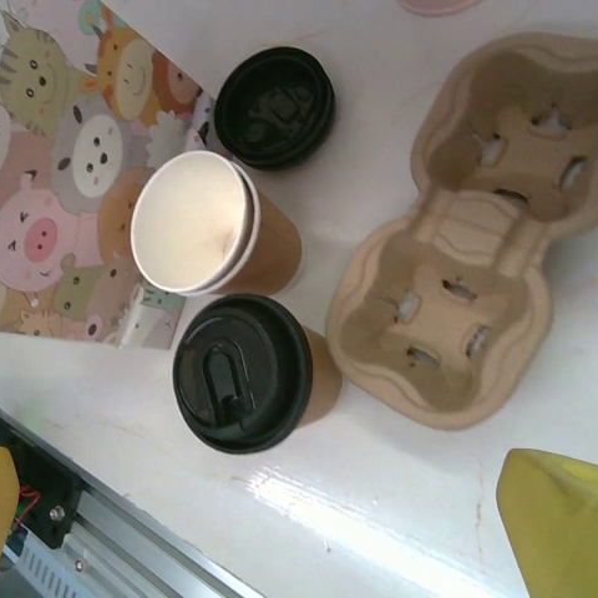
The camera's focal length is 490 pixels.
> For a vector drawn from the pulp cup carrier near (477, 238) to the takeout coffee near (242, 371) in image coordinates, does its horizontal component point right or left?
left
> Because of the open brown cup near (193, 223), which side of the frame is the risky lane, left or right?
left
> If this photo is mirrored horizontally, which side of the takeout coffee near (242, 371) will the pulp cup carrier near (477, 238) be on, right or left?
left
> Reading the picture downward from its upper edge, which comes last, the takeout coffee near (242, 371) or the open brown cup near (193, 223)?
the takeout coffee
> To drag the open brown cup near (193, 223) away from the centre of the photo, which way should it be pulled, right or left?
left
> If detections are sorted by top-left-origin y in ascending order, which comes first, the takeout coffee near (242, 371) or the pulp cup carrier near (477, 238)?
the pulp cup carrier
